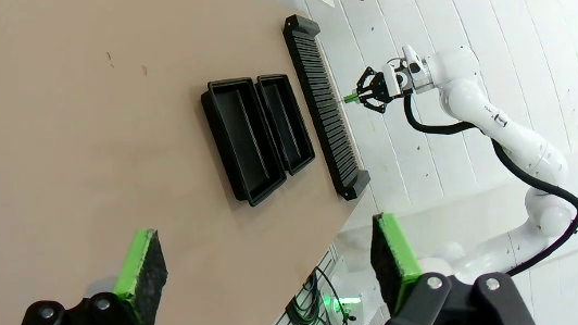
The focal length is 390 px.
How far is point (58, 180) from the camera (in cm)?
31.9
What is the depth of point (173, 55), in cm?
54.0
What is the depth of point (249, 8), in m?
0.830
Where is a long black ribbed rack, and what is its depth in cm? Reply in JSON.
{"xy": [350, 179], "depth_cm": 99.3}
